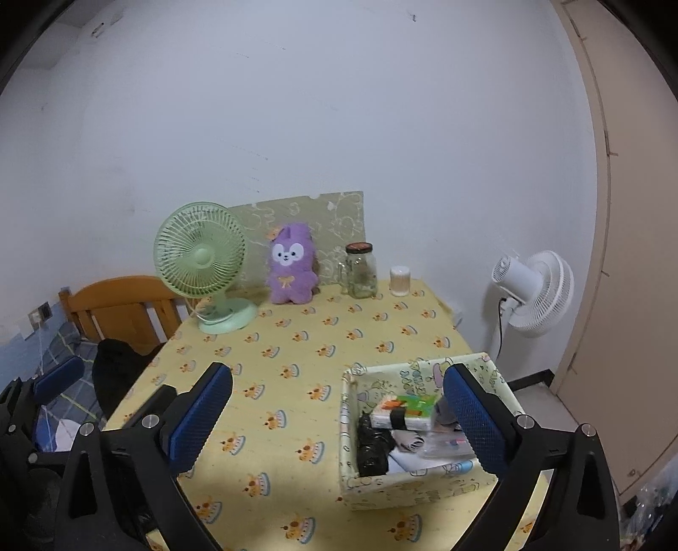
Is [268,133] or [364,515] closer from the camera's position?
[364,515]

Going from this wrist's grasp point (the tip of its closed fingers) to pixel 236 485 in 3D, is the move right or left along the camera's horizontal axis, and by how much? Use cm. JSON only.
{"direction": "left", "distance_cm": 13.0}

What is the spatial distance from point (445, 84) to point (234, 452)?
1.02m

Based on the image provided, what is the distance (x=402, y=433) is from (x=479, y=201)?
0.75m

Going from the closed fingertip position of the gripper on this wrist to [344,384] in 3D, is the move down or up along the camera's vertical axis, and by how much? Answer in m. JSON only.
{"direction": "down", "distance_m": 0.070}

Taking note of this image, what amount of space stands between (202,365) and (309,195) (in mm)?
529

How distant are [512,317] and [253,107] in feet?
3.34

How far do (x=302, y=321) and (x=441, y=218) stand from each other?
515 millimetres

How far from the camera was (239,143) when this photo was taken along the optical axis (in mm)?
633

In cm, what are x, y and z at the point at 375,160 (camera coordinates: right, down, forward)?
(10.9, -37.1, 67.1)

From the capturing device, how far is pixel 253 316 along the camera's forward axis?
0.67 meters

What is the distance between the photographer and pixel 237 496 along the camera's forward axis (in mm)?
233

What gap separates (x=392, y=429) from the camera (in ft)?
0.89

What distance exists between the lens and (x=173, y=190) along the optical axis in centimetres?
67.2

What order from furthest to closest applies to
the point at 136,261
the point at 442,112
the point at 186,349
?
the point at 136,261, the point at 442,112, the point at 186,349

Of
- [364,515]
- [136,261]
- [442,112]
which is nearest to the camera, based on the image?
[364,515]

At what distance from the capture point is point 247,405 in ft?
1.26

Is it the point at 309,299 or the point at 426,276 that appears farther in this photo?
the point at 426,276

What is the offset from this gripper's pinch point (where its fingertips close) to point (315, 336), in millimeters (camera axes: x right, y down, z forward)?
(-48, 60, 433)

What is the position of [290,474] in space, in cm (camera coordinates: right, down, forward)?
(-5.9, 23.1, 27.0)

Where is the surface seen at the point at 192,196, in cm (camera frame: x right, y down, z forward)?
(-44.9, -29.5, 68.8)

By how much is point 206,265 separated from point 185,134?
0.49 metres

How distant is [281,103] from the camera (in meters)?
0.59

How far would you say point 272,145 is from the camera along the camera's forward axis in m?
0.64

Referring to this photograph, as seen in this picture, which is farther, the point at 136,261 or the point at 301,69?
the point at 136,261

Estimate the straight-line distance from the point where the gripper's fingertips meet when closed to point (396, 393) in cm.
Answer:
22.4

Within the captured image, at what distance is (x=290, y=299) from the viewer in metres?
0.72
